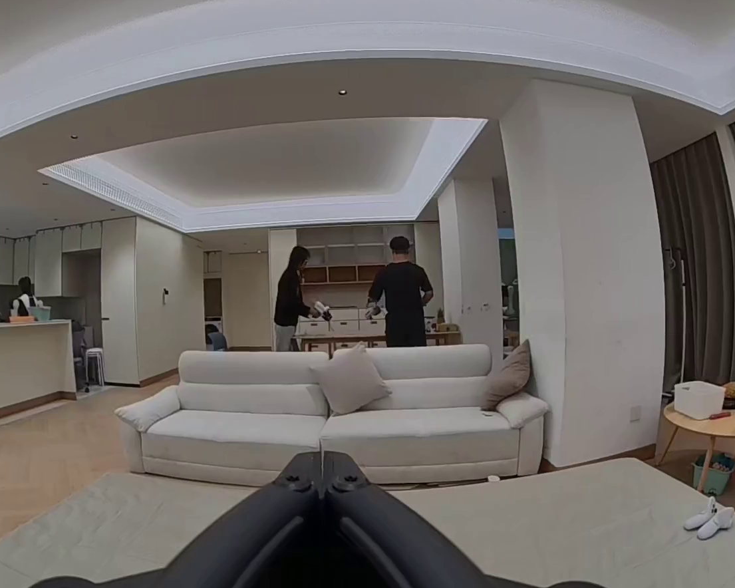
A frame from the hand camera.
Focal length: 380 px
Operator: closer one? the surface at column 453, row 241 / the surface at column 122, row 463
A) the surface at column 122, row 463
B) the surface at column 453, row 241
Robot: A) the surface at column 122, row 463
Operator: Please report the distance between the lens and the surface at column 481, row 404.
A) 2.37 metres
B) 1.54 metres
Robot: A) 2.37 metres
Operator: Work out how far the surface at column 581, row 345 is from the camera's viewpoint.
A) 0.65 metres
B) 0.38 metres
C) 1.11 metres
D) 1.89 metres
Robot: D) 1.89 metres
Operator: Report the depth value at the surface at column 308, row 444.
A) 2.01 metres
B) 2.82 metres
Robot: A) 2.01 metres
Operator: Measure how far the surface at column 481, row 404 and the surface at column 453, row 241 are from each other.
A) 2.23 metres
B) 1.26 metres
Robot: A) 2.23 metres
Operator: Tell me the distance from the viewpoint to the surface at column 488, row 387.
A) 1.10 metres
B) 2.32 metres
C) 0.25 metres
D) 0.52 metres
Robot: B) 2.32 metres
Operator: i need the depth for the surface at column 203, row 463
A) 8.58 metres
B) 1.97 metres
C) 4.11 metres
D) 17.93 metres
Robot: B) 1.97 metres
